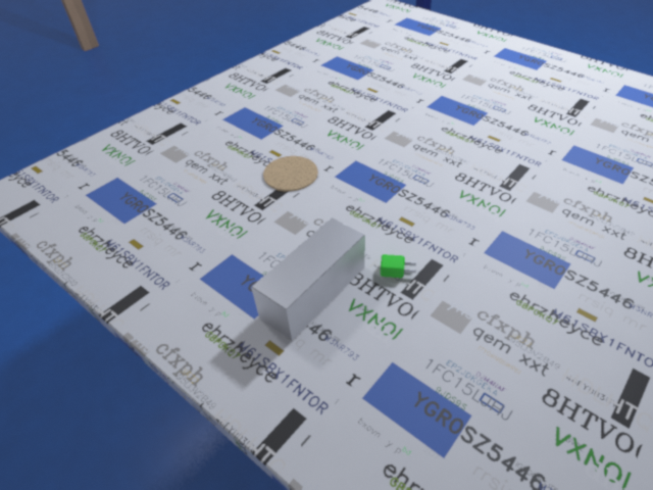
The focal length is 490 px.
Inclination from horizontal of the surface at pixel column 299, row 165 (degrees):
0°
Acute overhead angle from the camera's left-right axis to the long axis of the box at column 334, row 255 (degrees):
50°
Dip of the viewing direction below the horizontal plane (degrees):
46°
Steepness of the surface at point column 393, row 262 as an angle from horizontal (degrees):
2°
